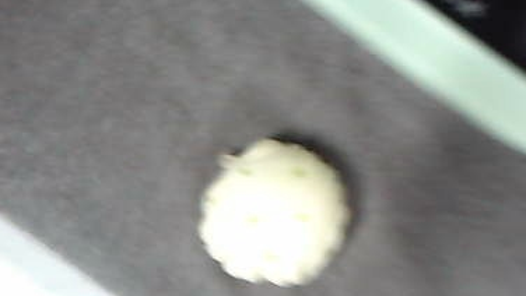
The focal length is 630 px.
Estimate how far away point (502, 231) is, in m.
0.255
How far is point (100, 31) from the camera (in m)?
0.259
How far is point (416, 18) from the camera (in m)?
0.197
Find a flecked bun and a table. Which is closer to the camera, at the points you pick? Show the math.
Flecked bun: pixel (273, 211), depth ≈ 23.2 cm
Table: pixel (65, 70), depth ≈ 26.2 cm
Compare the depths: 23.2 < 26.2
Closer: flecked bun
